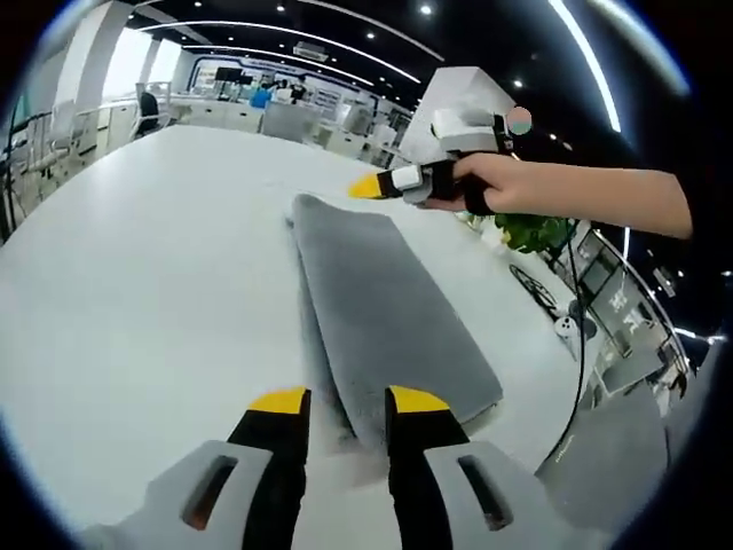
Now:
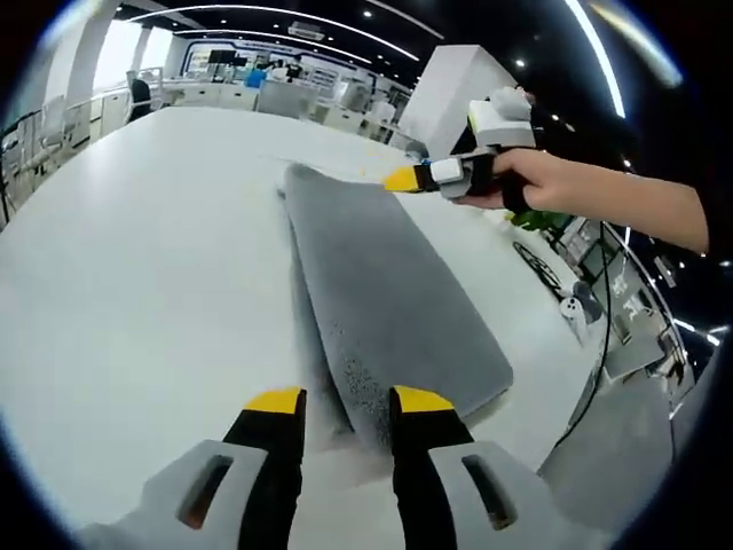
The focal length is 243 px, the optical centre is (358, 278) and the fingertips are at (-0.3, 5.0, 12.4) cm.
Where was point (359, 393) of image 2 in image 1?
[361, 405]
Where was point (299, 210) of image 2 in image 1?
[306, 239]
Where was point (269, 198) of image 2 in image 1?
[277, 226]
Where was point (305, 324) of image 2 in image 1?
[312, 343]
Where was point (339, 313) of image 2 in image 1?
[344, 334]
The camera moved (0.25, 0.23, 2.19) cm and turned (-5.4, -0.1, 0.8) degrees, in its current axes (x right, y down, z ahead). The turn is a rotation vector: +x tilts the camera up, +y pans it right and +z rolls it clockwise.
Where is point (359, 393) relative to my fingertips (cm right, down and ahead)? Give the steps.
In image 1: (361, 405)
Lens distortion: too large to triangulate
Depth by eye ≈ 13.2 cm
Right of the camera ≈ 0.1 cm
Down from the camera ≈ 6.8 cm
From the fingertips = (right, down, depth) − fingertips = (0.1, 6.8, 13.2) − (-0.3, 5.0, 12.4) = (0.4, 1.8, 0.8) cm
Between the fingers? maybe
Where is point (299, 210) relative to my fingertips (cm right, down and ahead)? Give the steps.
In image 1: (306, 239)
Lens distortion: small
Corrected for the turn = (306, 239) rotated by (5.4, 0.1, -0.8) degrees = (305, 216)
Disparity in x = 305 − 299 = 6 px, too small to triangulate
Depth by eye ≈ 24.9 cm
Right of the camera ≈ -6.3 cm
Down from the camera ≈ -7.3 cm
From the fingertips = (right, down, depth) − fingertips = (-6.3, -7.3, 24.9) − (-0.3, 5.0, 12.4) = (-6.0, -12.3, 12.5) cm
Between the fingers? no
